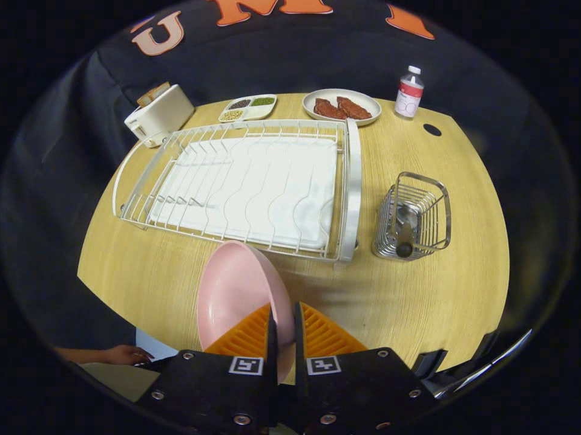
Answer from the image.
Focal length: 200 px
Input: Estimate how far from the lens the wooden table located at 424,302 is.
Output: Around 20.7 centimeters.
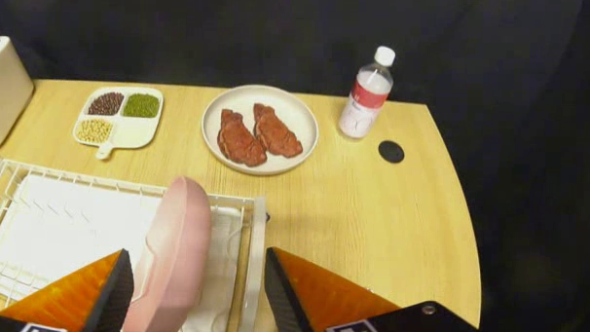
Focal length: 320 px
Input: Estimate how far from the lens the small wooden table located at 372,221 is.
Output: Around 46.3 centimeters.
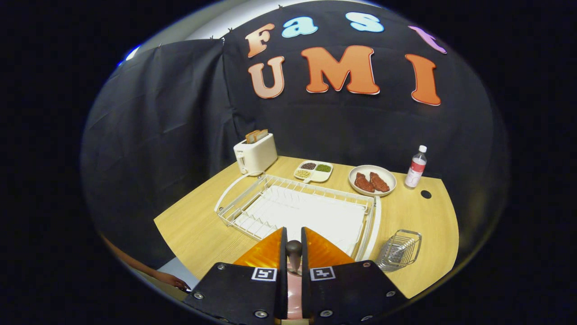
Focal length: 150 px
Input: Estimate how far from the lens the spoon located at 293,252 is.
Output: Around 10.0 centimeters.
